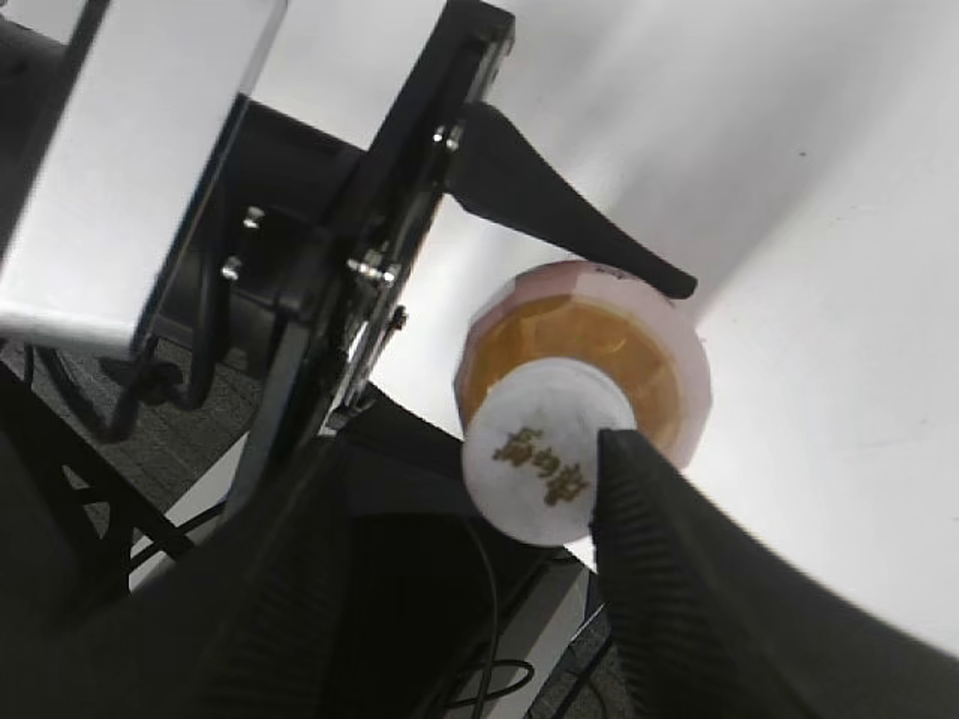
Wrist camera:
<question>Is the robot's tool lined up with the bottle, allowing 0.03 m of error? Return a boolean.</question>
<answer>true</answer>
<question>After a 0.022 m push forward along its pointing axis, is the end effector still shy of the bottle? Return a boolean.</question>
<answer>false</answer>
